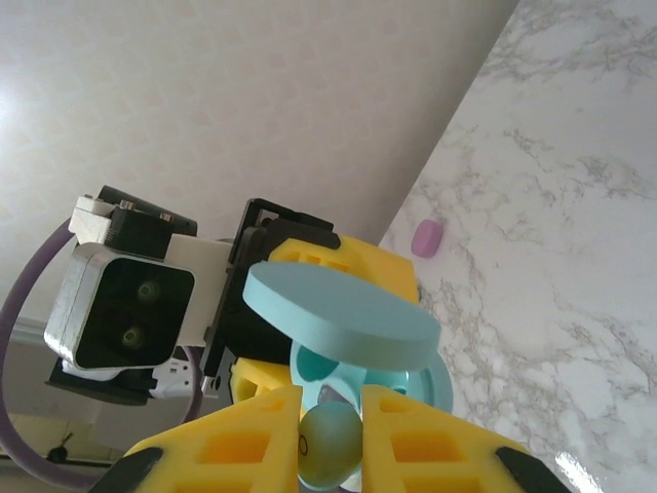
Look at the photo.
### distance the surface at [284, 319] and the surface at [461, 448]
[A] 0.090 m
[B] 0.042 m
B

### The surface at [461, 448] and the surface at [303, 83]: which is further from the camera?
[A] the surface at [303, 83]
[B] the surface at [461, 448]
A

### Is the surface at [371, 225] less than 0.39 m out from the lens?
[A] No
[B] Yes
A

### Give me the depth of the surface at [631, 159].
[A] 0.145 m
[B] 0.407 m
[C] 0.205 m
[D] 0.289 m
B

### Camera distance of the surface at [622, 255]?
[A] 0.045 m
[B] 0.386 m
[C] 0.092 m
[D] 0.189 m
B

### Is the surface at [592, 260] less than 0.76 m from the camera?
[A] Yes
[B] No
A

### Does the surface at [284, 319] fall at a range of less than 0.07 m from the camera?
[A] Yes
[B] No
B

